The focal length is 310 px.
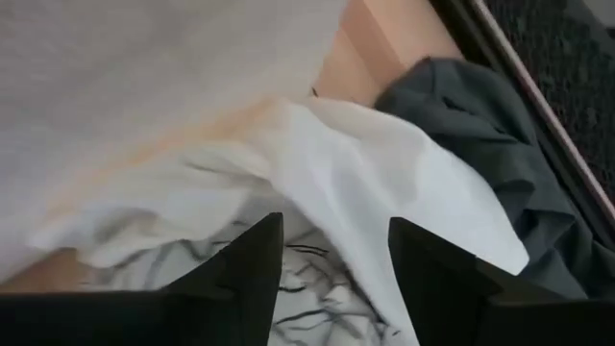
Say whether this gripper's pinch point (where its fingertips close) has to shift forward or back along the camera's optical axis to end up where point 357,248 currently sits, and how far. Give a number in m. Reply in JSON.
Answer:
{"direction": "forward", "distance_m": 0.046}

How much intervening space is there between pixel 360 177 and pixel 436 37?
16.7 centimetres

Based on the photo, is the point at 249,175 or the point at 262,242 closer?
the point at 262,242

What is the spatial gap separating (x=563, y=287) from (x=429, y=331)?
0.196 metres

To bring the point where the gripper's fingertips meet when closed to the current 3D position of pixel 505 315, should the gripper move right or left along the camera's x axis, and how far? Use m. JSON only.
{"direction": "right", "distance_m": 0.023}

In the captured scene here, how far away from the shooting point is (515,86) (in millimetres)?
240

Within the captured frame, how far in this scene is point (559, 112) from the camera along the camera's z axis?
1.365 feet

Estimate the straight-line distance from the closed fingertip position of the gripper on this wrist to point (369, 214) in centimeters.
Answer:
5.6

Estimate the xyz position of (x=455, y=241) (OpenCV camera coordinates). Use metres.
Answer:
(0.082, 0.037, 0.173)

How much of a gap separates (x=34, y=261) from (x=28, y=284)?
1.5 centimetres

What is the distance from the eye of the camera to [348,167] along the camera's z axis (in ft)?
0.540

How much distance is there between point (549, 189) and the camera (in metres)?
0.204

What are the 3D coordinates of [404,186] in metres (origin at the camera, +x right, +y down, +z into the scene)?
(0.051, 0.006, 0.168)

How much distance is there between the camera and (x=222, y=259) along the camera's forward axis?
2.75 inches

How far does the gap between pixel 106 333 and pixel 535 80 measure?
52.7 cm

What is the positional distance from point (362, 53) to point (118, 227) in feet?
0.682

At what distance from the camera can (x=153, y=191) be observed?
0.466 ft

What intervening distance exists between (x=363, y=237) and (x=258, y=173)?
6.2 cm

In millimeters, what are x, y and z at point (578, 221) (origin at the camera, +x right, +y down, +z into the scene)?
(198, 34, 226)

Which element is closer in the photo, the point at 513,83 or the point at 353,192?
the point at 353,192

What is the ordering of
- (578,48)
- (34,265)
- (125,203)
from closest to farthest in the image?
(125,203), (34,265), (578,48)

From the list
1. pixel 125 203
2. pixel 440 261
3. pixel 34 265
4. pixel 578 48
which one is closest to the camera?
pixel 440 261

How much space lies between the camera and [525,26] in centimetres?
42.7

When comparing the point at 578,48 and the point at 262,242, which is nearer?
the point at 262,242

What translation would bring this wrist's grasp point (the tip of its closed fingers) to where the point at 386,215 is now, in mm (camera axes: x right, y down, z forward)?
(30, 3, 53)

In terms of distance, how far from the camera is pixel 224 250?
2.97 inches

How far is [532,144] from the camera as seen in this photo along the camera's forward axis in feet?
0.728
